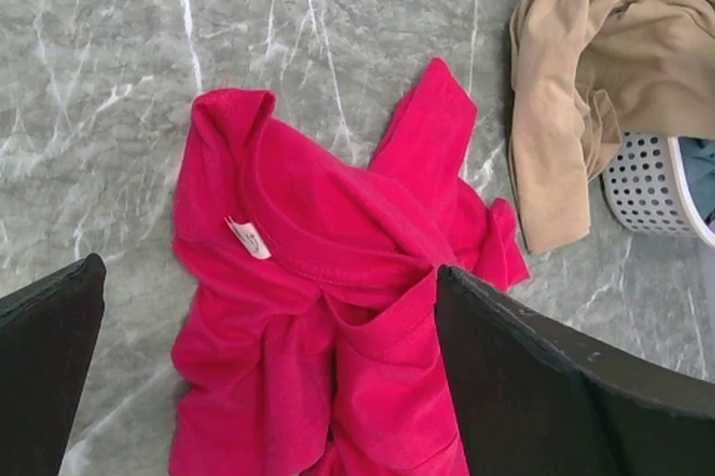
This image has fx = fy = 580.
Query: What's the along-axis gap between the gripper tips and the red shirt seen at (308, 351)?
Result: About 0.073 m
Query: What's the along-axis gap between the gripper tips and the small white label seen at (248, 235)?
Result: About 0.117 m
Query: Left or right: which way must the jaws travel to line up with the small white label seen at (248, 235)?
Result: Left
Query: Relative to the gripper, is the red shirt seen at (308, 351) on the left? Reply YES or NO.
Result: NO
